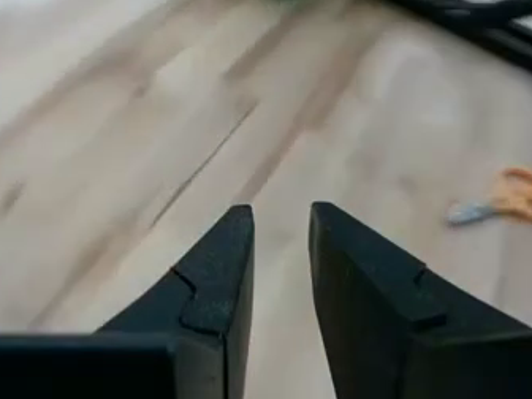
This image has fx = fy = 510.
left or right for the orange scissors
a. right
b. left
a
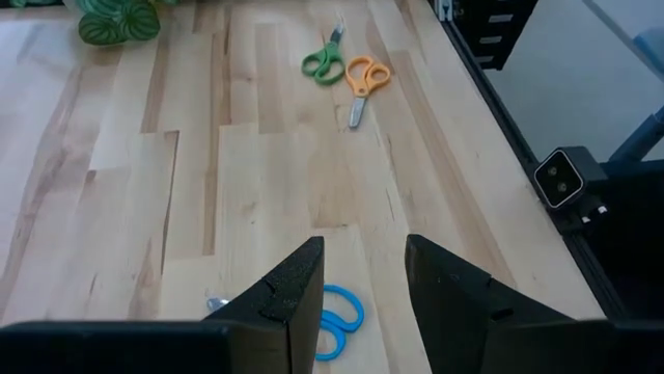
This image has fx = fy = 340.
left or right for the blue scissors at pixel x=333, y=323
a. right
b. left
b
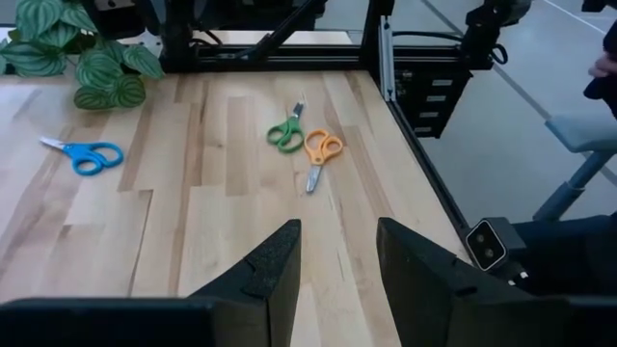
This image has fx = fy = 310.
left or right for the green scissors at pixel x=281, y=133
a. left
b. right
a
